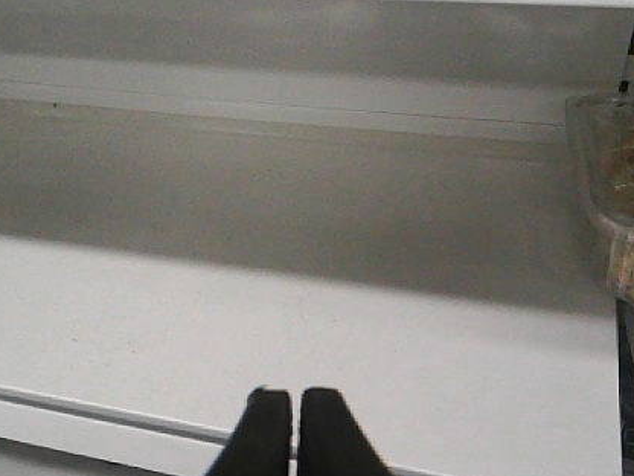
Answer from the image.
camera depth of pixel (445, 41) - 0.62 meters
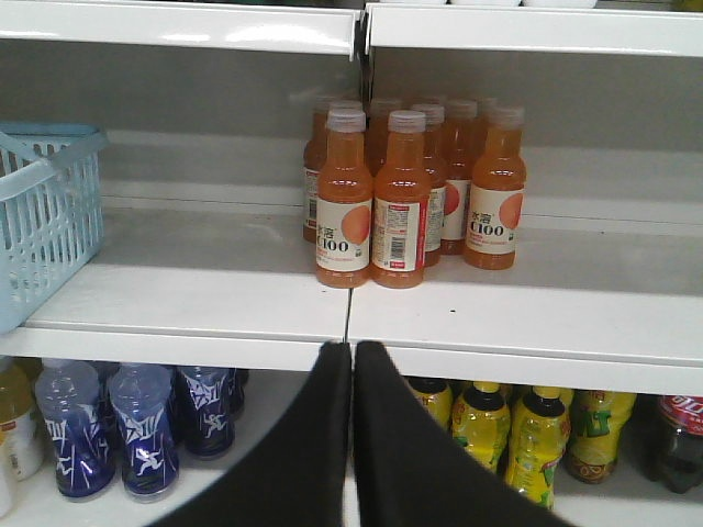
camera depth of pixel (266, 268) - 0.67 meters
